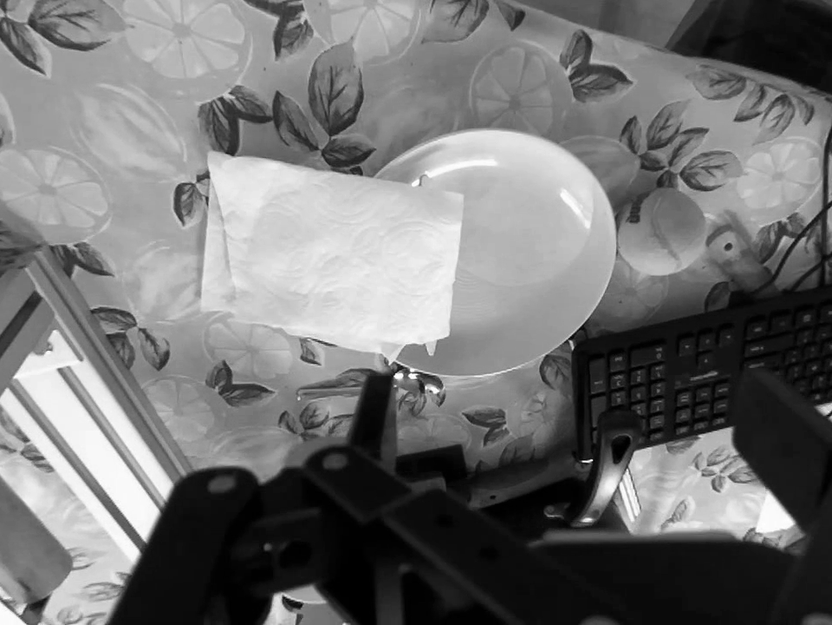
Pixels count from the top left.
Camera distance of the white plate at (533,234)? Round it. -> 20 inches
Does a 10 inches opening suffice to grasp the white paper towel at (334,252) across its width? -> yes
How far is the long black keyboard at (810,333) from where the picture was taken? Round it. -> 23 inches
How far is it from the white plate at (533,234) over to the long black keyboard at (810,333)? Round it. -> 11 inches
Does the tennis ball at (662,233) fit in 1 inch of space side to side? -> no
